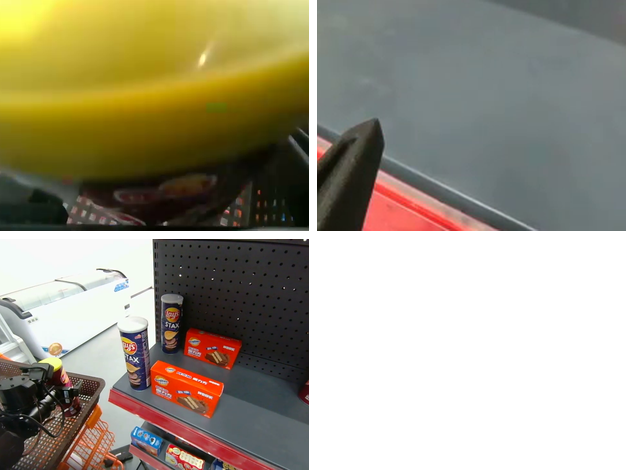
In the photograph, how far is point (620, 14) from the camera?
316mm

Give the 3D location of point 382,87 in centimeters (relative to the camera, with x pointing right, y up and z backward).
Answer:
(-5.2, 1.6, -27.6)

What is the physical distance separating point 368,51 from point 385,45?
0.47 inches

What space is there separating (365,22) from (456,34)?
0.067 metres

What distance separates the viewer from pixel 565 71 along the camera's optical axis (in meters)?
0.275

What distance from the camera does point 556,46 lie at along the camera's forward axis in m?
0.293

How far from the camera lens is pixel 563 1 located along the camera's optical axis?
0.332m

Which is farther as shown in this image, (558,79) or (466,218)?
(558,79)

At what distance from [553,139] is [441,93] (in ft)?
0.244

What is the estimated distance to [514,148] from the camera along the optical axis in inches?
9.11

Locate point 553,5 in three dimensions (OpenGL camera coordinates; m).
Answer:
(0.061, 0.080, -0.328)

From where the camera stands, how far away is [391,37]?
313 millimetres

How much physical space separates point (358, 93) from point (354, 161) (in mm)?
171

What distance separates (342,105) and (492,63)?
0.093m

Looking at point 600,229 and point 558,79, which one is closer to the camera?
point 600,229

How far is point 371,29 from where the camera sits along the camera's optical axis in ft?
1.057

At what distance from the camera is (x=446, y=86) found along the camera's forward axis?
10.73 inches

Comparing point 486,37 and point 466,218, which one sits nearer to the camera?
point 466,218

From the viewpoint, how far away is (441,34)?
312 mm

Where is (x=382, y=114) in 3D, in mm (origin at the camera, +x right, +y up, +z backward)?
(-48, 0, -257)

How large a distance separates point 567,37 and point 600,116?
0.254 feet
